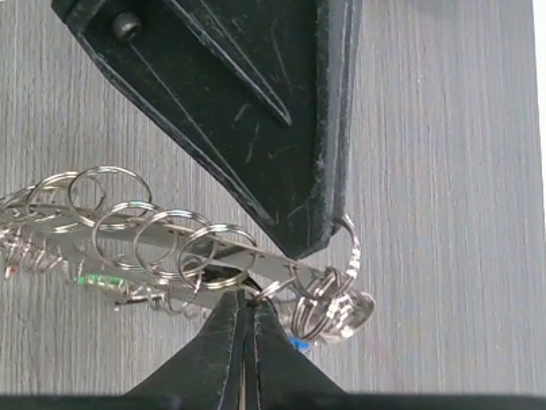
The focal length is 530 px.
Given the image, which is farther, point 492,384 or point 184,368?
point 492,384

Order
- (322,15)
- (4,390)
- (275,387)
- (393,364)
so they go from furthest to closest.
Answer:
1. (393,364)
2. (4,390)
3. (322,15)
4. (275,387)

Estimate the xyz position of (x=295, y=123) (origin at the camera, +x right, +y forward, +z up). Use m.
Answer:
(0.005, 0.130, 0.019)

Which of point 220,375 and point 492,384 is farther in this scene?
point 492,384

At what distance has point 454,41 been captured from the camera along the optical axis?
0.583 m

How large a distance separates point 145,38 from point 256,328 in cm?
7.5

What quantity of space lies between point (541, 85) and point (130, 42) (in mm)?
670

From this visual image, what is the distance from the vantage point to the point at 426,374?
0.486m

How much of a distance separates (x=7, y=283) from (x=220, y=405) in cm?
26.3

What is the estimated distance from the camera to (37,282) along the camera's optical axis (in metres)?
0.301

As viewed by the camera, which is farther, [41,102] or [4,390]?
[41,102]

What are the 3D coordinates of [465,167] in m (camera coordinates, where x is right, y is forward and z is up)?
(0.201, 0.564, 0.039)

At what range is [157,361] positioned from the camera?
0.337m

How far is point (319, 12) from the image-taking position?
4.63 inches

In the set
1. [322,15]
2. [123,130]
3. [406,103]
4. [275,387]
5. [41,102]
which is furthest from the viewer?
[406,103]

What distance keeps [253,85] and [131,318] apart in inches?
9.58

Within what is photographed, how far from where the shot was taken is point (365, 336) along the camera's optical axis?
44.8cm

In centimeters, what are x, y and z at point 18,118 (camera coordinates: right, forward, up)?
(-15.0, 31.0, 5.1)

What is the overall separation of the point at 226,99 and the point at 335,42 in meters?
0.029

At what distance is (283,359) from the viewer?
95 mm

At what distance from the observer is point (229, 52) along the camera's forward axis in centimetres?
12.5

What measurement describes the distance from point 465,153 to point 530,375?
0.259m

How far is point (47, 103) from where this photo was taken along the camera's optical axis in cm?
32.1
